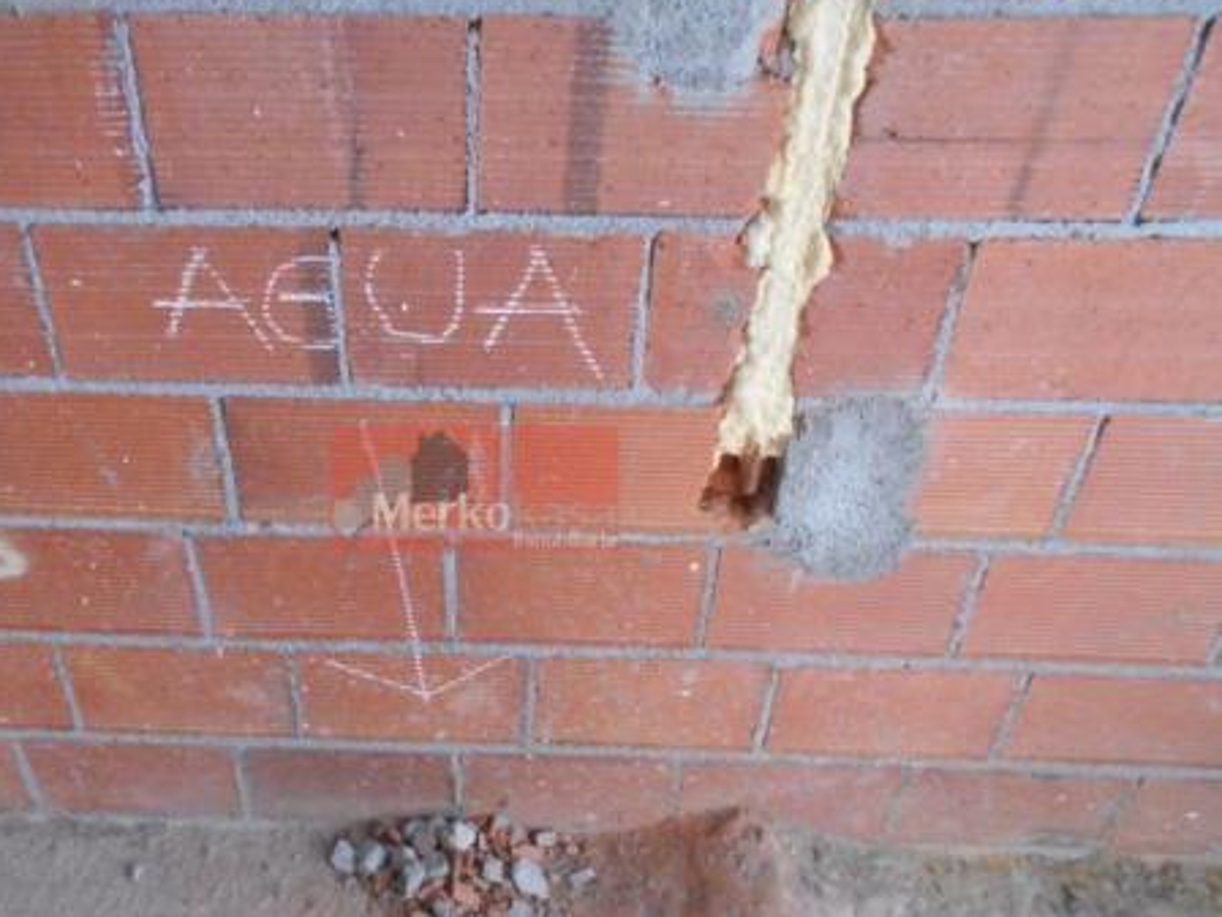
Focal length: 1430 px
Tell me how much more distant the gravel pile at pixel (461,877) is than the orange brick at pixel (1011,115). Reply in plain English.
Roughly 0.44 m farther from the camera.
Is pixel (1152,23) farther from the camera than the gray mortar patch at pixel (850,488), or is it the other way around? Reply in plain English.
The gray mortar patch at pixel (850,488) is the more distant one.
Find the real distance, not the image one, between pixel (646,463) and pixel (1152,23). Reply in plain English.
The distance is about 0.60 m.
How far does the camera sit from pixel (747,121)? Reply in plain English.
Looks like 1.28 m.
the depth at pixel (1079,368)? Reply in plain English.
Its depth is about 1.38 m.
